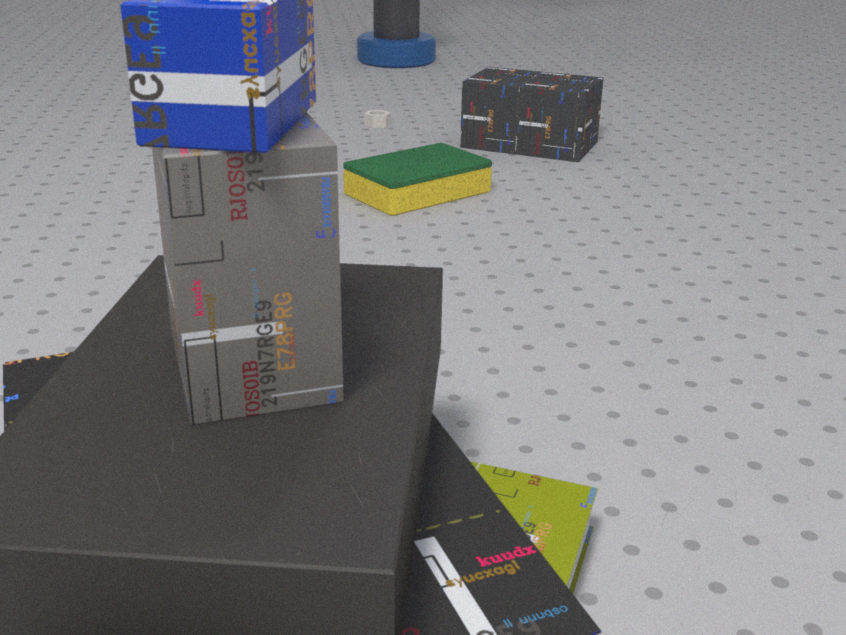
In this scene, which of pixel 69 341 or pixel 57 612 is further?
pixel 69 341

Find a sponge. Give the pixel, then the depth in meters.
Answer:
[417, 178], 0.797 meters

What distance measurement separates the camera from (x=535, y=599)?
30.8 centimetres

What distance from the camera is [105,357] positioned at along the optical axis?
36.0 cm

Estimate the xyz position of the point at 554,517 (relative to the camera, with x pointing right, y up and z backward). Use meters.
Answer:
(0.055, -0.083, -0.403)

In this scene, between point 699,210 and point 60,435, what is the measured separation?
2.076 feet

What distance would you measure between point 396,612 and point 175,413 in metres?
0.107

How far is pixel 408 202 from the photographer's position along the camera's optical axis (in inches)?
31.53

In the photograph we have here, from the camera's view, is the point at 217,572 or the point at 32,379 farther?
the point at 32,379

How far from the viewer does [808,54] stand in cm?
148.3

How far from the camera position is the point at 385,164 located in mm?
830

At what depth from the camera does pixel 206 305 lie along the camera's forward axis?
0.302 m

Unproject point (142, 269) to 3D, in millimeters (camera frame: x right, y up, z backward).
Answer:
(-200, 34, -689)

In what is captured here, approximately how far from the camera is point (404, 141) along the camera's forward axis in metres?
1.004

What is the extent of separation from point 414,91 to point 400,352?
0.899 meters

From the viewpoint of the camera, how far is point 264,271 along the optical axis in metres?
0.303

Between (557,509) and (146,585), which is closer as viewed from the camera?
(146,585)

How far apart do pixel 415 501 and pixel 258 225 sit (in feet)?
0.350
